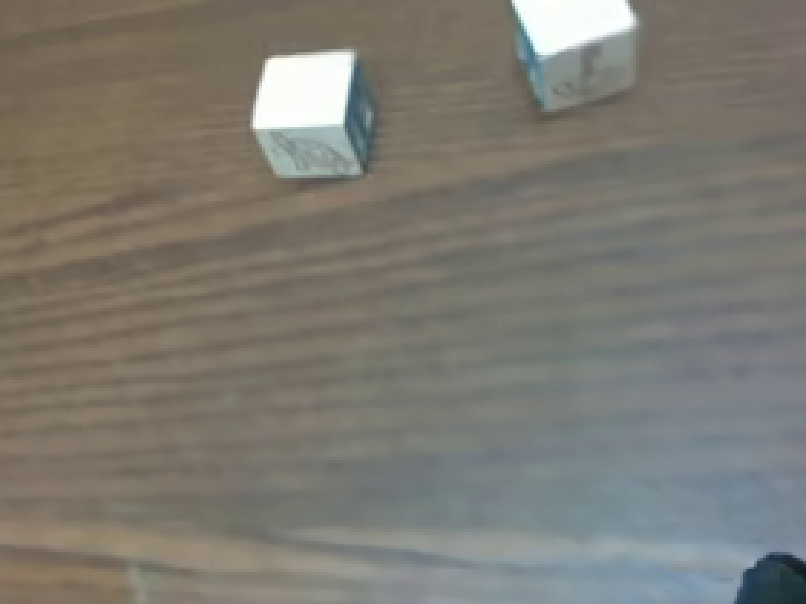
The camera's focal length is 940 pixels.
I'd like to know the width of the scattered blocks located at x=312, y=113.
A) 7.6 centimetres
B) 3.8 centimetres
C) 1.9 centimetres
B
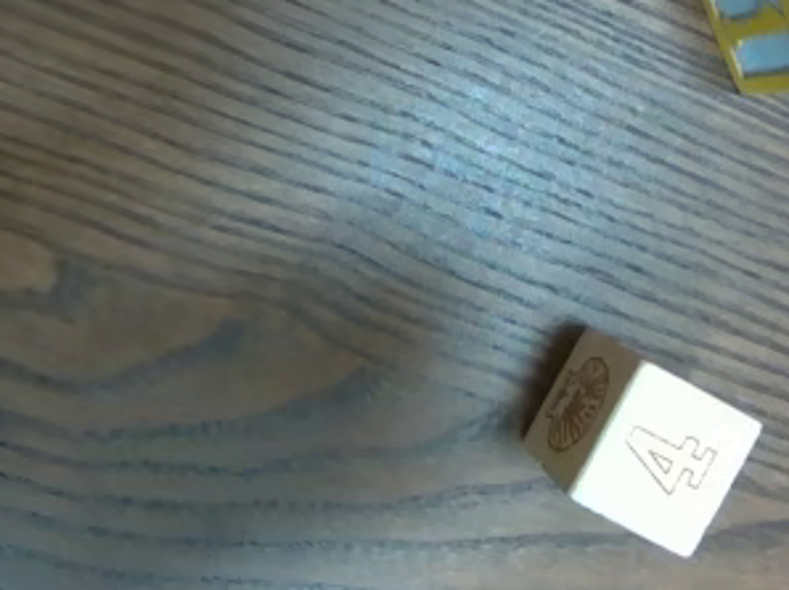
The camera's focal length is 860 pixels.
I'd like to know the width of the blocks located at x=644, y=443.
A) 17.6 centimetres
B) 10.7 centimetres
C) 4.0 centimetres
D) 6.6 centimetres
C
